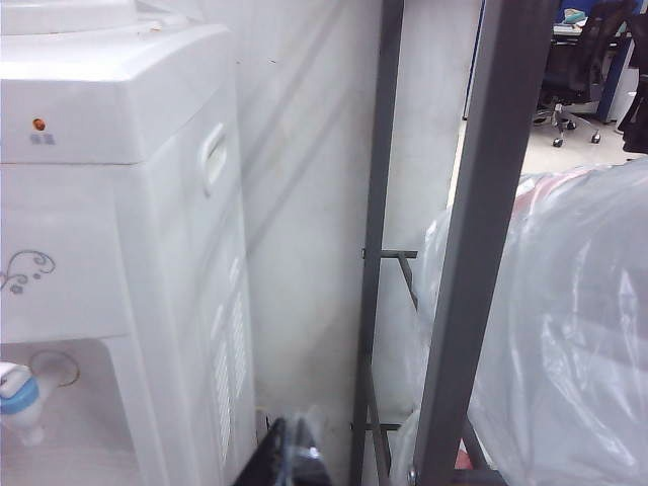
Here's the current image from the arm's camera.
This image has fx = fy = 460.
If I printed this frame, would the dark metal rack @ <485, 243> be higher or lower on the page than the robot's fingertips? Higher.
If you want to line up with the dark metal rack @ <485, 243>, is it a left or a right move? Right.
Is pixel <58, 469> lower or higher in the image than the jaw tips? Lower.
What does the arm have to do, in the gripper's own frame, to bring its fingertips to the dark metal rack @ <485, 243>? 7.3 cm to the right; 2.1 cm down; 10.6 cm forward.
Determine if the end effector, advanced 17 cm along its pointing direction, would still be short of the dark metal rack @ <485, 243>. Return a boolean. False
